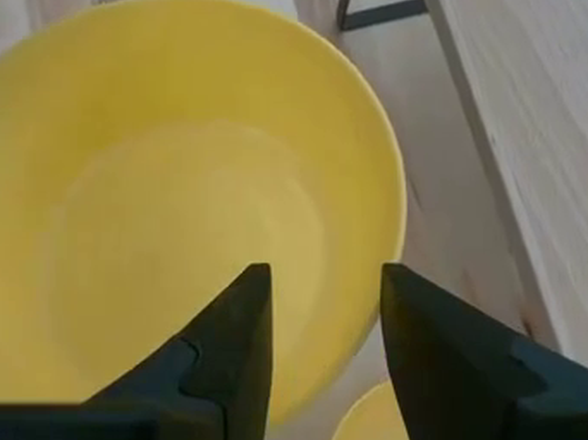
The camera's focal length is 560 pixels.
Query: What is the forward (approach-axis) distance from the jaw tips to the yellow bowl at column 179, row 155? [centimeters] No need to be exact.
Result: 6
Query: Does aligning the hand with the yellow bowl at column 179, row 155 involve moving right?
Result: No
